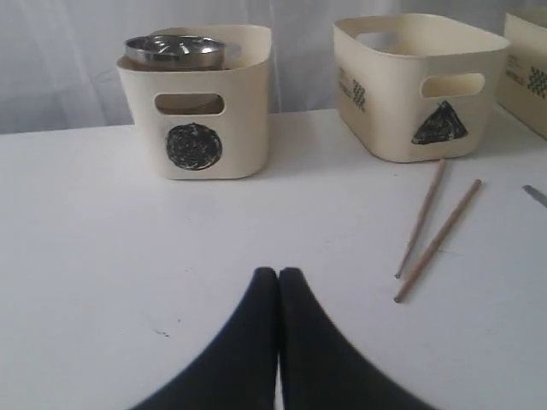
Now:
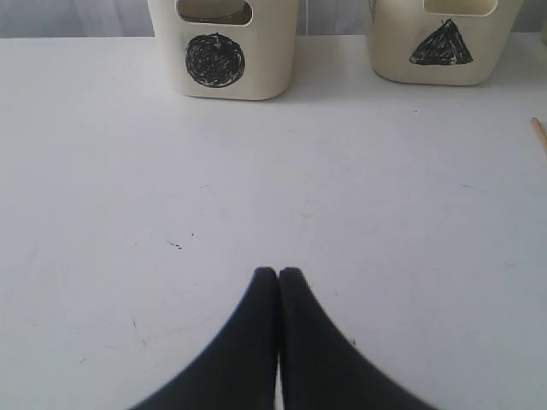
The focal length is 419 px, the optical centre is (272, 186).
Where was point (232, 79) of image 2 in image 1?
[212, 162]
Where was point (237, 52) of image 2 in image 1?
[214, 138]
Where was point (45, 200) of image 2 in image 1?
[31, 298]
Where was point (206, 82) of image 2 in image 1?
[187, 166]
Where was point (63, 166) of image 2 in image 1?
[49, 260]
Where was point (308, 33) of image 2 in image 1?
[281, 110]
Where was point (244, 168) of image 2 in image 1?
[227, 248]
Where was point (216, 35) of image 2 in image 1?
[193, 124]
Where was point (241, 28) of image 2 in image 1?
[216, 117]
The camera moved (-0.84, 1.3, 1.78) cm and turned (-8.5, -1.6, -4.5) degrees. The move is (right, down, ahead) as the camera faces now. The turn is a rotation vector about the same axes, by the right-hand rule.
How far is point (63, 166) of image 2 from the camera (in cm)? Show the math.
Match in image 1: (49, 260)
Lens distortion: small
With the camera's turn undone = (49, 260) rotated by (8.5, 1.6, 4.5) degrees = (64, 180)
Shift in y = 180 - 166 = 14 px
Pixels from centre = 180 - 186 = -6 px
Depth = (focal length × move down - pixels from centre × move ahead) / shift = (419 × 1.3 - (-6) × 1.78) / 14 = (544.7 - (-10.68)) / 14 = 555.38 / 14 = 39.7 cm
